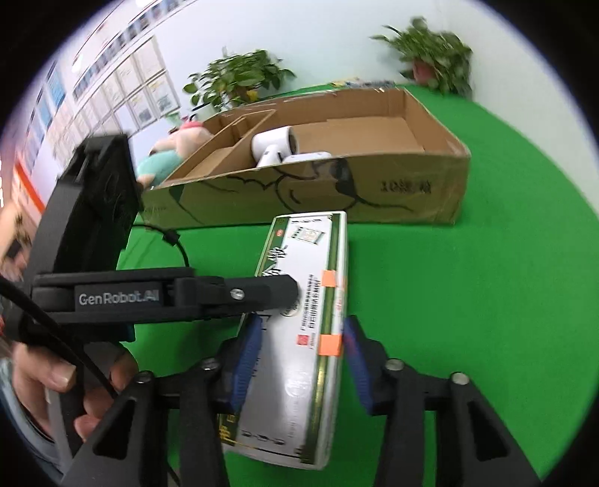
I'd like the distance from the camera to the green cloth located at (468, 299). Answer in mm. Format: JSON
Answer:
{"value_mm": 144}
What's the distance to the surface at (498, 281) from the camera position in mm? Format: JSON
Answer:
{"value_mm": 144}
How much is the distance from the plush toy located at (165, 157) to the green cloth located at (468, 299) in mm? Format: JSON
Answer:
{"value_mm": 383}
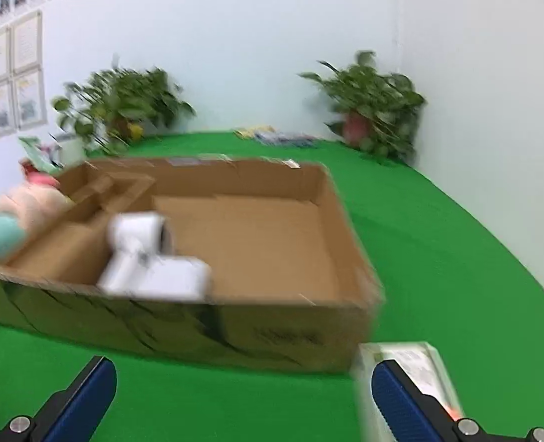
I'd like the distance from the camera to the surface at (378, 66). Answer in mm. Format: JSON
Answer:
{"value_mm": 1098}
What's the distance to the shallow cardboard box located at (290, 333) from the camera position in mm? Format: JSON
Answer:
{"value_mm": 198}
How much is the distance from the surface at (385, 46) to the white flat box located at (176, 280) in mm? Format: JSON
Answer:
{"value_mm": 1244}
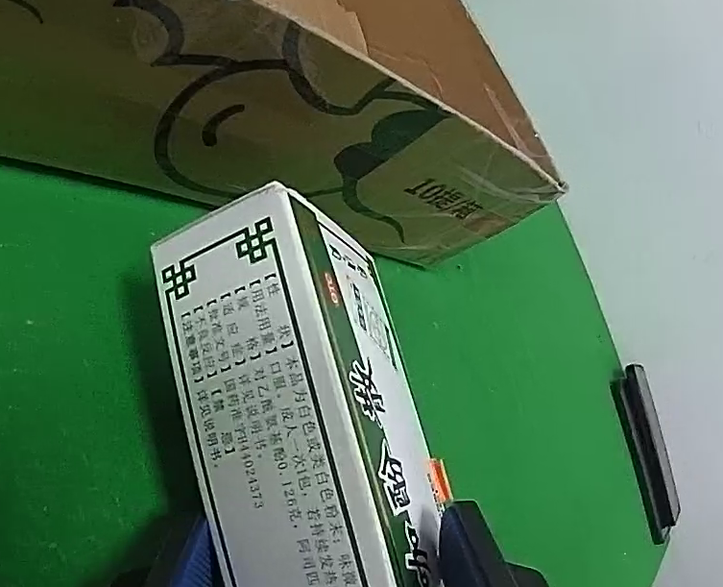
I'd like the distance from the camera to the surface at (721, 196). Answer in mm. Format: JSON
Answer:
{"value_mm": 561}
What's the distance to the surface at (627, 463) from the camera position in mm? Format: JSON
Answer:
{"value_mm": 470}
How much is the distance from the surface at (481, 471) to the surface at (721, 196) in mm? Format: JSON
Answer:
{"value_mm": 508}
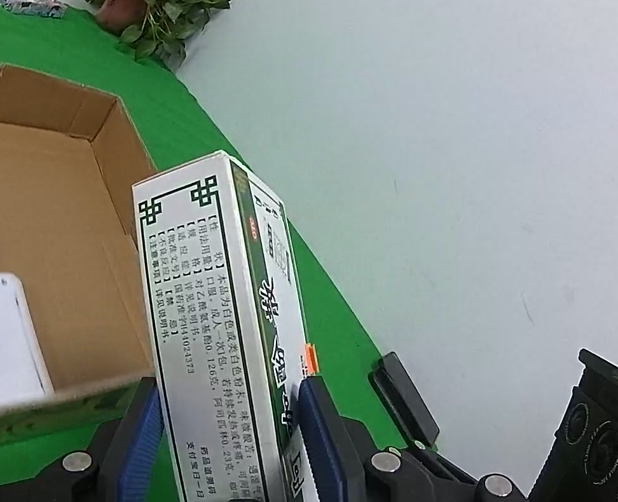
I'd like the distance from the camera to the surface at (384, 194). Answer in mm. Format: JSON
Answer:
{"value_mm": 680}
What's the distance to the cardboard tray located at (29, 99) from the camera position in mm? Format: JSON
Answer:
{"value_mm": 324}
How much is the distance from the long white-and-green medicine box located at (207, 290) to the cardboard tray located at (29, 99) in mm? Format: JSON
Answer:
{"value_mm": 389}
